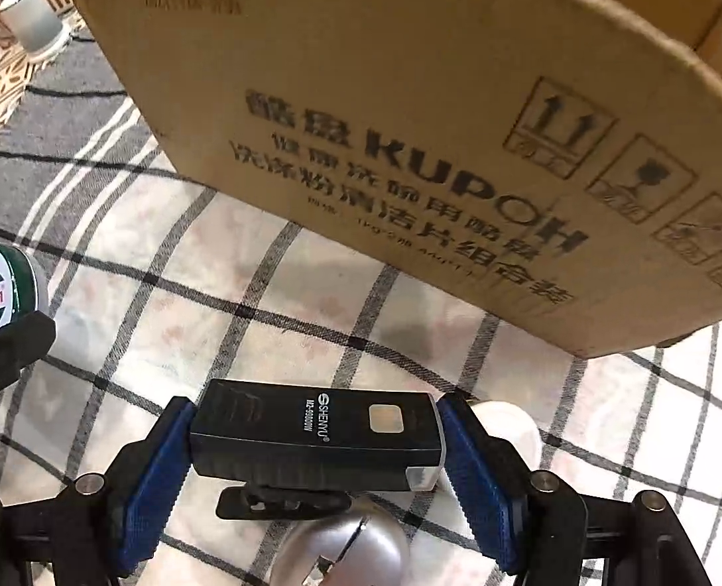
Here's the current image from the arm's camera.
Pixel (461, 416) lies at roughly 10 centimeters from the camera.
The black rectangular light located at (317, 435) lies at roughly 10 centimeters from the camera.
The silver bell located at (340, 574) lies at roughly 12 centimeters from the camera.
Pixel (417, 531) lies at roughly 16 centimeters from the camera.
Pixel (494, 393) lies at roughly 17 centimeters from the camera.
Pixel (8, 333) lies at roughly 10 centimeters from the camera.
